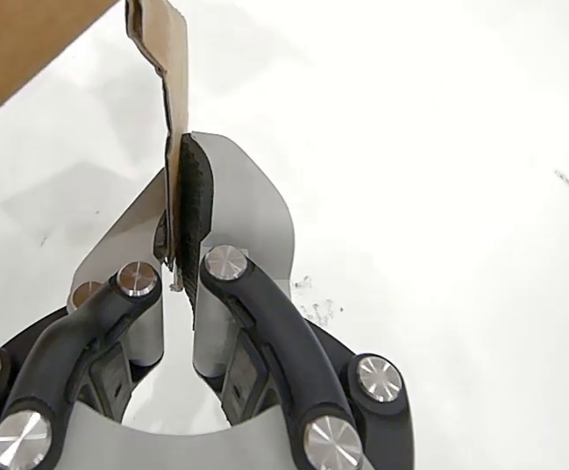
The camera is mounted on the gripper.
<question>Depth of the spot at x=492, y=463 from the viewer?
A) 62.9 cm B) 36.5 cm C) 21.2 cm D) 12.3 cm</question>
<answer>C) 21.2 cm</answer>
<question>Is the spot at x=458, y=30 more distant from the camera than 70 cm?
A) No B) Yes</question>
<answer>A) No</answer>
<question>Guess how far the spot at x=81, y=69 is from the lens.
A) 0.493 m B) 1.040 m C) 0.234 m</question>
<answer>C) 0.234 m</answer>
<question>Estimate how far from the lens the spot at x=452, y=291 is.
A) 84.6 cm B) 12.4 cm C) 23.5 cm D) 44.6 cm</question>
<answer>C) 23.5 cm</answer>
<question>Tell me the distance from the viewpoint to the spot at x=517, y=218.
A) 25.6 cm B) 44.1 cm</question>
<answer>A) 25.6 cm</answer>
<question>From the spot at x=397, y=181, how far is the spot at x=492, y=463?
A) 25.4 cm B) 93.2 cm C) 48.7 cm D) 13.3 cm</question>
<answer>D) 13.3 cm</answer>
